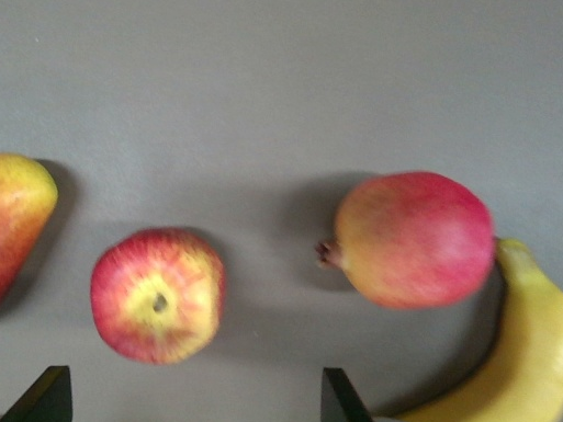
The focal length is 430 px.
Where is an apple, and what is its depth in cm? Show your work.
Location: (157, 283)
Opposite edges: (157, 228), (157, 363)
Size in the image = 363 - 228 = 135 px
Actual size ≈ 6.9 cm
Distance = focal length · actual size / size in the image = 430 · 6.9 / 135 = 22.0 cm
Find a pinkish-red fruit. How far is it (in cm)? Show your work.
Location: (413, 244)
Opposite edges: (341, 204), (485, 278)
Size in the image = √((485 - 341)² + (278 - 204)²) = 162 px
Actual size ≈ 7.9 cm
Distance = focal length · actual size / size in the image = 430 · 7.9 / 162 = 21.0 cm
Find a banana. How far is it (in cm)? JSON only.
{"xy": [513, 400], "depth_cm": 24.2}
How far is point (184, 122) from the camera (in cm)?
26.2
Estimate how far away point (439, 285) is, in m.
0.203
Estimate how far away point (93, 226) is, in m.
0.267
